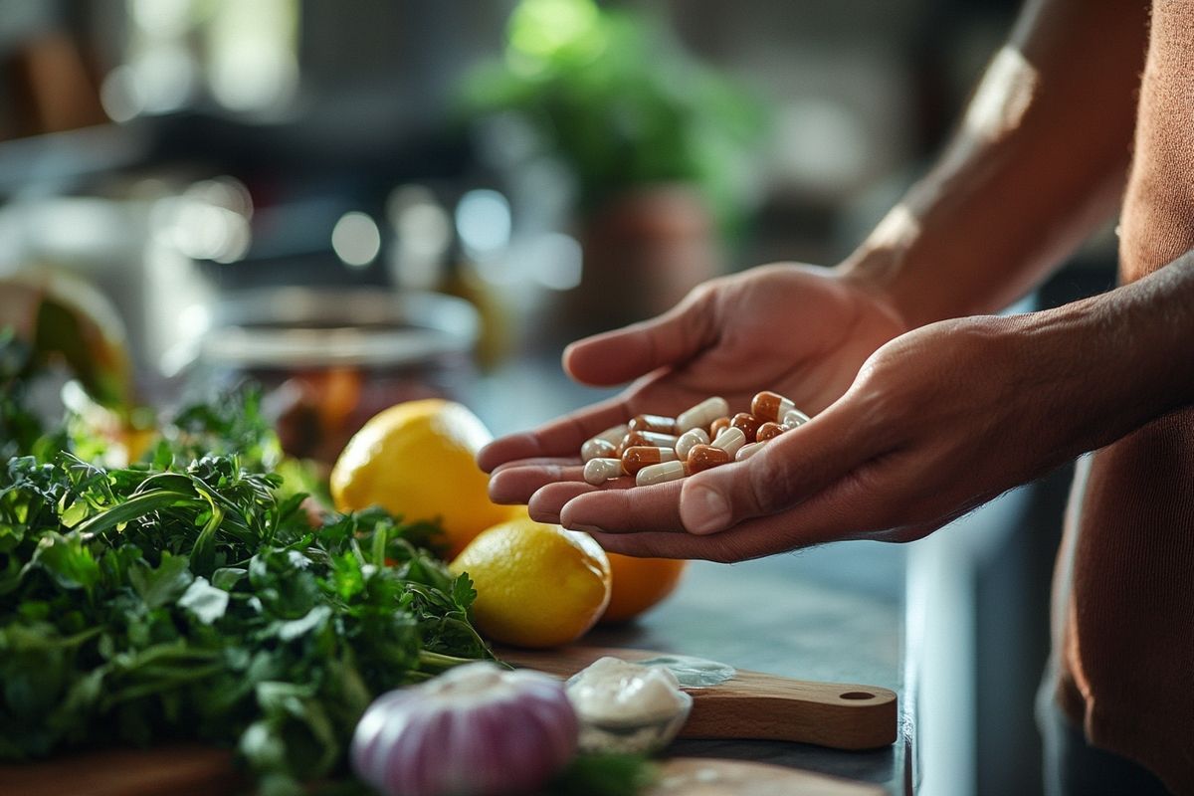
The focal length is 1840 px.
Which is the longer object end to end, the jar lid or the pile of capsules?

jar lid

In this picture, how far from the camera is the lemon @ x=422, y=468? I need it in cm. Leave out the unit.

63.0

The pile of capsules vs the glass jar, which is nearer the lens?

pile of capsules

